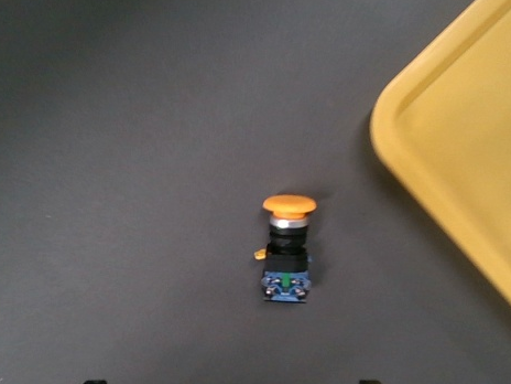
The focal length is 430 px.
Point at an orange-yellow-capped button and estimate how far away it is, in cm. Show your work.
Position in the image: (285, 205)
Endpoints: (263, 206), (315, 206)
Span in the image = 315 - 263 = 52 px
True span ≈ 3.8 cm
Distance = focal length * true span / span in the image = 430 * 3.8 / 52 = 31.4 cm
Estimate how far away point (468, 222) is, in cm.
30.0
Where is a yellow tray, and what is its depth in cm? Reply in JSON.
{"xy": [488, 125], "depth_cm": 31.1}
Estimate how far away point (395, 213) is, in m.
0.333
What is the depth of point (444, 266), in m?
0.341
